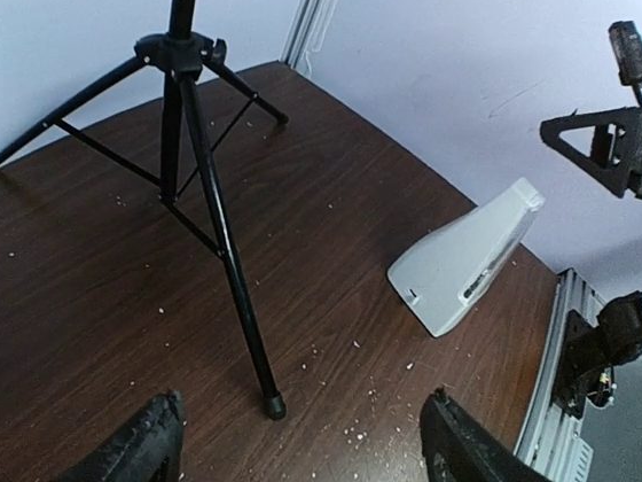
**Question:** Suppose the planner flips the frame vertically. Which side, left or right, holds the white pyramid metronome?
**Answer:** Right.

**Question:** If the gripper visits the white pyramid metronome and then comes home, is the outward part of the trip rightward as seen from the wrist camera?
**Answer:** Yes.

